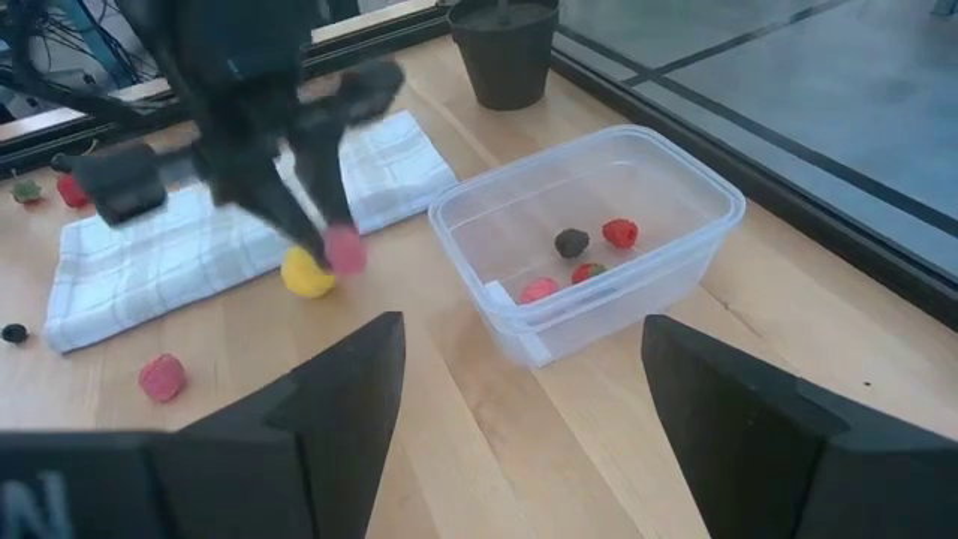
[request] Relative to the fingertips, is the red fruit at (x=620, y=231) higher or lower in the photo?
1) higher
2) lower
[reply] 1
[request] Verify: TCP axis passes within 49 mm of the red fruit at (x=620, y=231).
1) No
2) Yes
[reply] 1
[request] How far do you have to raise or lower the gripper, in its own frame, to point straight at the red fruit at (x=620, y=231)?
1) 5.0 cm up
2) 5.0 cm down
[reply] 2
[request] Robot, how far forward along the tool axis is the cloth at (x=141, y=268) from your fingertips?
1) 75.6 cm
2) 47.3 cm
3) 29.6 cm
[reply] 3
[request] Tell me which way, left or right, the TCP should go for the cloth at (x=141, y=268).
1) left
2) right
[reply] 1
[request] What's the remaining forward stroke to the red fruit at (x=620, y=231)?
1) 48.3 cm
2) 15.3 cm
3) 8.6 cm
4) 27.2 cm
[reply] 4
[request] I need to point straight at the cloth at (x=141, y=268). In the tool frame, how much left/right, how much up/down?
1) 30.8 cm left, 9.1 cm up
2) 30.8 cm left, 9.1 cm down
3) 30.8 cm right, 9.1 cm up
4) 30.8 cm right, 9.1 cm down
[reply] 2
